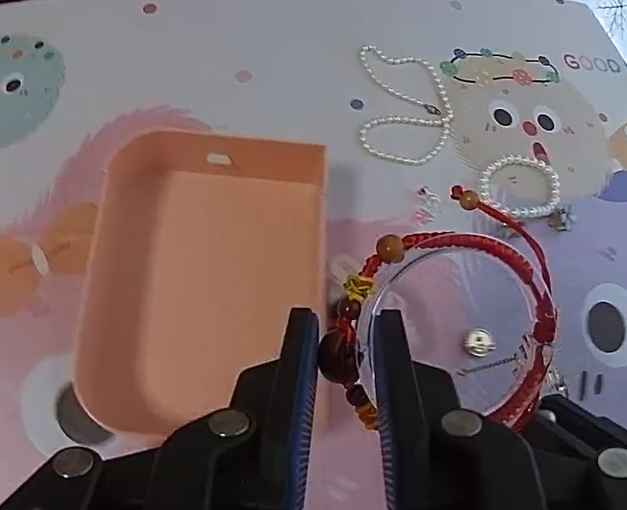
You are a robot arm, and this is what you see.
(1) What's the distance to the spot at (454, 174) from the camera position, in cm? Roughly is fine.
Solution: About 38 centimetres.
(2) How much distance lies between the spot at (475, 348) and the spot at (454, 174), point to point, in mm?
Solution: About 134 millimetres.
